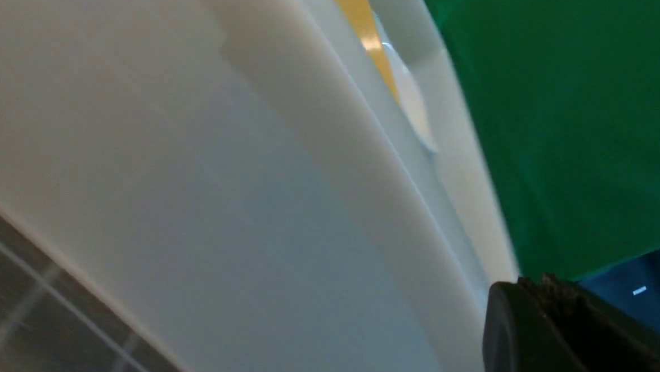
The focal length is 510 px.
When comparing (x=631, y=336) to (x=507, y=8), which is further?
(x=507, y=8)

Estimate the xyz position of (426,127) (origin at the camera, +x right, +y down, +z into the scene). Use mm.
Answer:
(91, -56, 479)

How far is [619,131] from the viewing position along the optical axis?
0.68m

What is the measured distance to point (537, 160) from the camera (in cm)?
73.1

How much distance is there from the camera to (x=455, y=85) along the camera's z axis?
0.54 meters

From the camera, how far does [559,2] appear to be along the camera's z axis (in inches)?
24.22

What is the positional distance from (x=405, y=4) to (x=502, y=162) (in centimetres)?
30.6

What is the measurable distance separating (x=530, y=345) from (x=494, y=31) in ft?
2.05

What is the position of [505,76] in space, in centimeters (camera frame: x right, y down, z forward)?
(23.3, -14.6, 67.4)

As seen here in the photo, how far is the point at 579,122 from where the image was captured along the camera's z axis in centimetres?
68.8

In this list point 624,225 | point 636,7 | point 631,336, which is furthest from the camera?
point 624,225

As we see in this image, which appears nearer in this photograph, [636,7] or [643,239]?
[636,7]

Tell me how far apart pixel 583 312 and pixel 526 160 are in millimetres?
682

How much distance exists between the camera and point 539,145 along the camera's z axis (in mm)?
718

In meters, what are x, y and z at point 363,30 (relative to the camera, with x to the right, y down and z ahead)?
(0.022, -0.101, 0.333)

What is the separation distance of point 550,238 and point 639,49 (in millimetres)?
308

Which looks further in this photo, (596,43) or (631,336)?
(596,43)

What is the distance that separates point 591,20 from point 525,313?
0.63 meters

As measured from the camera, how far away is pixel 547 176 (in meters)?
0.74

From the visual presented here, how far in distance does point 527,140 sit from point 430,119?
290 mm

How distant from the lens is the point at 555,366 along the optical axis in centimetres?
8.6

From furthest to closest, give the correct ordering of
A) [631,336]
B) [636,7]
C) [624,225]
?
1. [624,225]
2. [636,7]
3. [631,336]

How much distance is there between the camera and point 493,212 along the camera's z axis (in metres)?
0.38
